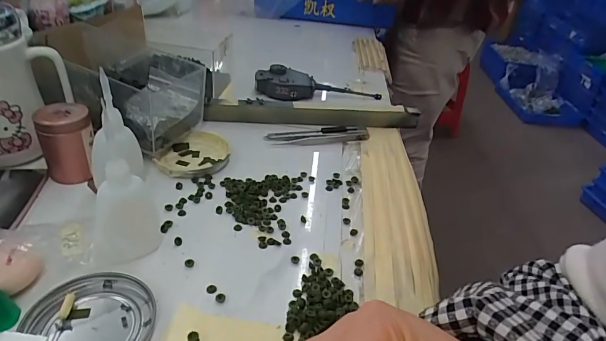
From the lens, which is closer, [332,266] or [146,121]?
[332,266]

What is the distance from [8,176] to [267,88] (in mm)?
330

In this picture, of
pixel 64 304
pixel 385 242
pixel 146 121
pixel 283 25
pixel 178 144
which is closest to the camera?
pixel 64 304

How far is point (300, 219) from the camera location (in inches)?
14.49

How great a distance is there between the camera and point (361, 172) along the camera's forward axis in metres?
0.435

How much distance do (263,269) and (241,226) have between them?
0.169 feet

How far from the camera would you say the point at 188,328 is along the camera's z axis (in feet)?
0.875

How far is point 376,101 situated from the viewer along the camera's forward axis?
62.1cm

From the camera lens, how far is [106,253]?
29.8 centimetres

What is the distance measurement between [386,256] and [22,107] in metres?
0.361

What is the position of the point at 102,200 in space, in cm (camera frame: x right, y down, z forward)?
(-14.3, 2.2, 28.5)

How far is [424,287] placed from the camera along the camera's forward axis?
12.49 inches

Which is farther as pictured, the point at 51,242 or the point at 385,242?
the point at 385,242

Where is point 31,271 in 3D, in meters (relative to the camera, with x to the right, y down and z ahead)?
(-0.186, 0.069, 0.272)

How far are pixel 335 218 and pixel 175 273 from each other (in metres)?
0.150

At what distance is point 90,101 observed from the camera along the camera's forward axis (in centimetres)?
40.5

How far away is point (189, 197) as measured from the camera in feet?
1.246

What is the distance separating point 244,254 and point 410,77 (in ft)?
2.980

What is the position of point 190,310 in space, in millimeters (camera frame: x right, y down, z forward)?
(-78, 98, 279)

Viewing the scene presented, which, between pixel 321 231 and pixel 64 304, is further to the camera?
pixel 321 231

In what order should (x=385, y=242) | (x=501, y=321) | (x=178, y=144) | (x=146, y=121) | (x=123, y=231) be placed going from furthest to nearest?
(x=178, y=144), (x=146, y=121), (x=385, y=242), (x=123, y=231), (x=501, y=321)

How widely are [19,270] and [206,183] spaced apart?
0.170m

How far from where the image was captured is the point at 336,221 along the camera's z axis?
371mm
